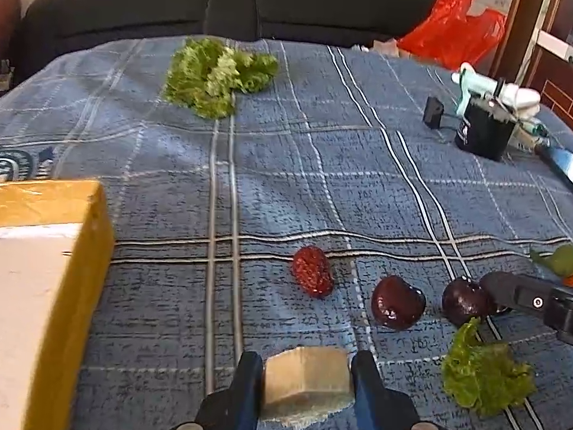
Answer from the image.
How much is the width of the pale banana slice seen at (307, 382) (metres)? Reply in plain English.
The pale banana slice seen at (307, 382) has a width of 0.027m.
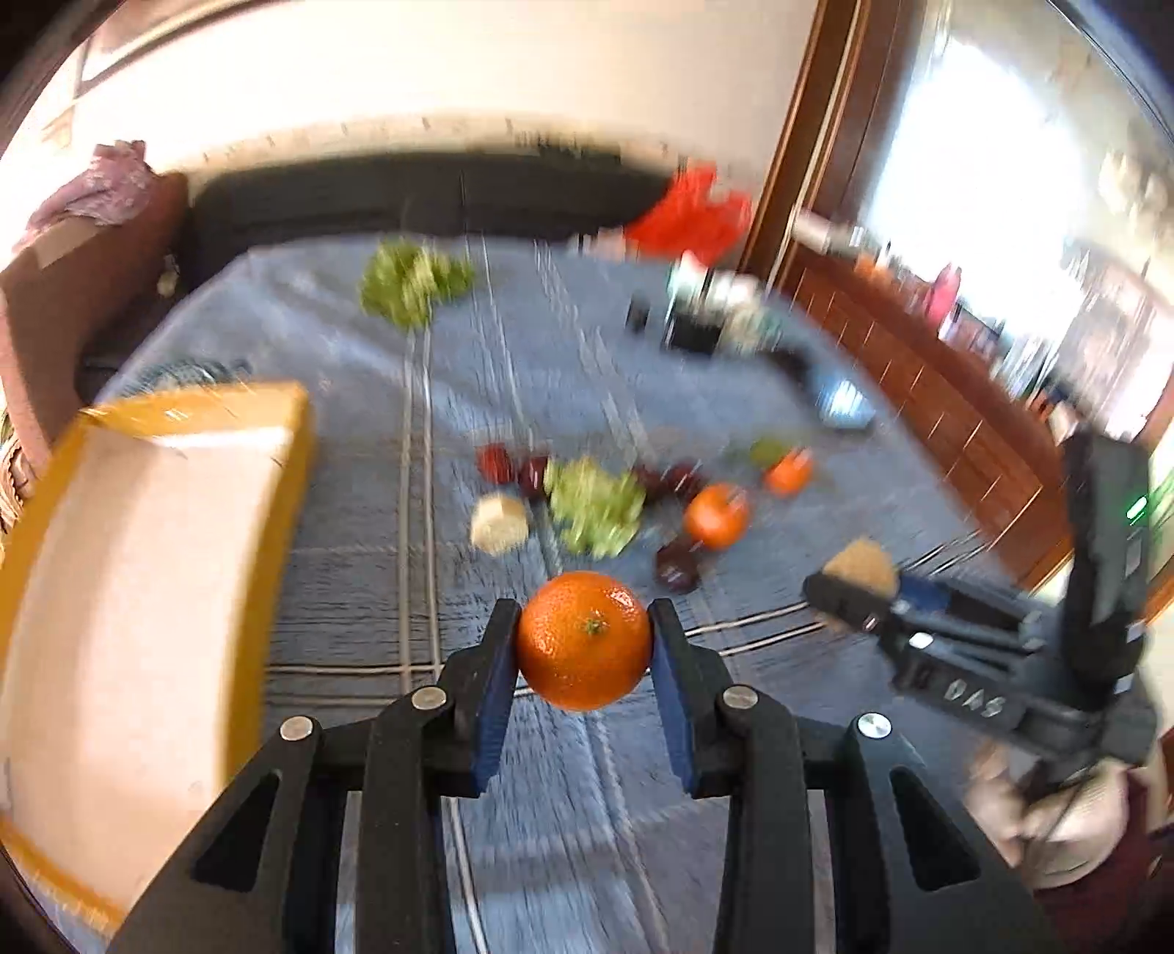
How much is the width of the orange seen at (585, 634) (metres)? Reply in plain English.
The orange seen at (585, 634) has a width of 0.034m.
